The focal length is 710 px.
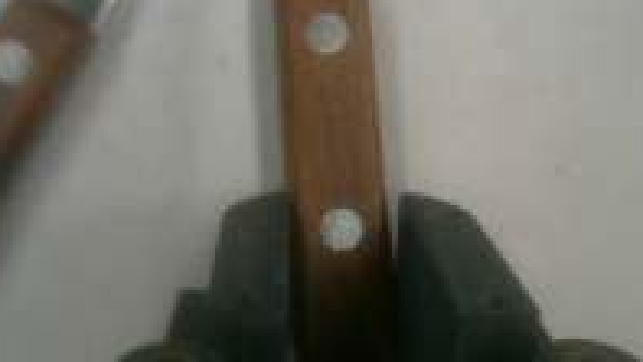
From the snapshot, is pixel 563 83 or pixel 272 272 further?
pixel 563 83

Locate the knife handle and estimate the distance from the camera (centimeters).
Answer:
[331, 109], 8.8 centimeters

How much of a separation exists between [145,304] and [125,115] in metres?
0.030

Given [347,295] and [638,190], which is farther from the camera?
[638,190]

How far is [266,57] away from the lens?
113 millimetres

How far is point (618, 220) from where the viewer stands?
118 mm

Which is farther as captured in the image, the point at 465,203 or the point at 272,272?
the point at 465,203

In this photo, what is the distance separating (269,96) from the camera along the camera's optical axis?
11.3 cm

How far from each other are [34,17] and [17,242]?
0.034m

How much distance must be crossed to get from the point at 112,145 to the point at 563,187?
0.237 feet

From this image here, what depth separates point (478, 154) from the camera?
0.380 ft

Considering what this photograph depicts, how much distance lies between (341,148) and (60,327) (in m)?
0.054

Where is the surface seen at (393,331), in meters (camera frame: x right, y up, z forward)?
(0.009, -0.018, 0.087)

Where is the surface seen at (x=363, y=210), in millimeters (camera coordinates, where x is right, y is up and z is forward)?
(5, -4, 88)

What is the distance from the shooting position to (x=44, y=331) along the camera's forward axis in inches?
4.18

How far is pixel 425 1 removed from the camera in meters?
0.117

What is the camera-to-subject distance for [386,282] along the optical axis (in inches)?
3.44

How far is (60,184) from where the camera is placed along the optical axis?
0.108 meters
